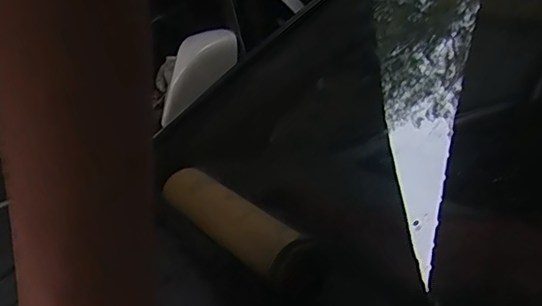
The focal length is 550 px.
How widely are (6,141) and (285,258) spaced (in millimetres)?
158

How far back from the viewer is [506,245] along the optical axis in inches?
23.06

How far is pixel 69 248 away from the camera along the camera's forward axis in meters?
0.242

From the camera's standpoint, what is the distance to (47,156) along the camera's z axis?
248 mm

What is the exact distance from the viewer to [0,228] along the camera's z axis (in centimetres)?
47.0

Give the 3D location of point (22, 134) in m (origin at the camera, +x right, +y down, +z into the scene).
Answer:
(-0.112, -0.008, 0.246)

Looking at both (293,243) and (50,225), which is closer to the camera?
(50,225)

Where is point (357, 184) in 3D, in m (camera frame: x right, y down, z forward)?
(0.103, 0.038, 0.653)

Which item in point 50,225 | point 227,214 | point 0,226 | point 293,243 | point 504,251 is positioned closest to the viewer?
point 50,225

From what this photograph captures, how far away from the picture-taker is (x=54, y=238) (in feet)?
0.788

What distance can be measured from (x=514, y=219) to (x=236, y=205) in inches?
12.41

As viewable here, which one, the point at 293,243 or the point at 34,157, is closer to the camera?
the point at 34,157

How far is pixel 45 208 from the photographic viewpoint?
0.800 feet

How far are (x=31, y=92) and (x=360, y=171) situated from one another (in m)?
0.461

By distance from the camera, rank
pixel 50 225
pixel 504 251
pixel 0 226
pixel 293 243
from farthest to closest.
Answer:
pixel 504 251, pixel 0 226, pixel 293 243, pixel 50 225

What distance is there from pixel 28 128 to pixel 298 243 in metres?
0.155

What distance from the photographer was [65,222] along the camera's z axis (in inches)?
9.66

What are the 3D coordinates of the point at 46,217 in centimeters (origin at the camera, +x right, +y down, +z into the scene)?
(-9.9, 2.9, 24.3)

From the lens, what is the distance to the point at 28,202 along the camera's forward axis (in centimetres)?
24.2

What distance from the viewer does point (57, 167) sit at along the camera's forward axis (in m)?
0.249

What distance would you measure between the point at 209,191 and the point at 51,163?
15.3 cm

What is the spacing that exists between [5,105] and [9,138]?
15 mm

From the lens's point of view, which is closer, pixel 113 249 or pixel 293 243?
pixel 113 249
